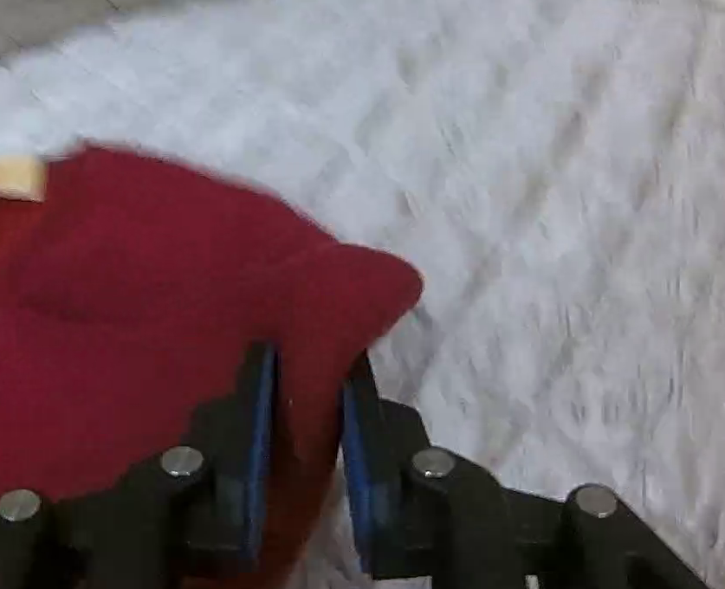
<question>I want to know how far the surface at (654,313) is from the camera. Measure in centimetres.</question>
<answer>14.1 centimetres, roughly.</answer>
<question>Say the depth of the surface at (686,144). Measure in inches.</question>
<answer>Its depth is about 6.4 inches.</answer>
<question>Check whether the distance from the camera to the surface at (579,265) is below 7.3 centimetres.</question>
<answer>no</answer>
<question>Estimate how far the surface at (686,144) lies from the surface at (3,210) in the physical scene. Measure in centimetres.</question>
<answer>About 28.8 centimetres.</answer>
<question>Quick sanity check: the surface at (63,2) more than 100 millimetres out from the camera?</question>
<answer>yes</answer>
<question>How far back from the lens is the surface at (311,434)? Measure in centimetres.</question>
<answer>11.0 centimetres.</answer>
